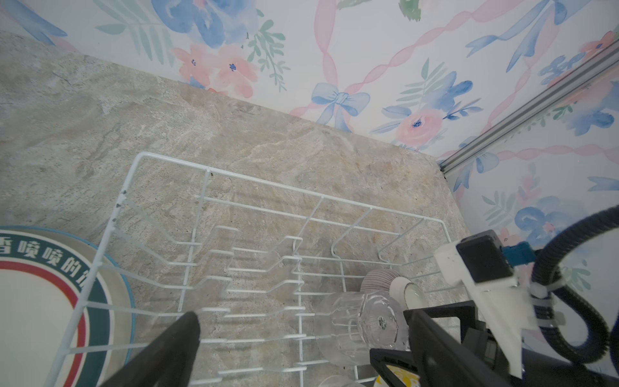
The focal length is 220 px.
If this photo were flipped left-to-right, on which side would the plate @ [59, 268] appear, left or right?
right
If the left half of the photo were blacked out, could you still see the part of the plate @ [59, 268]?
no
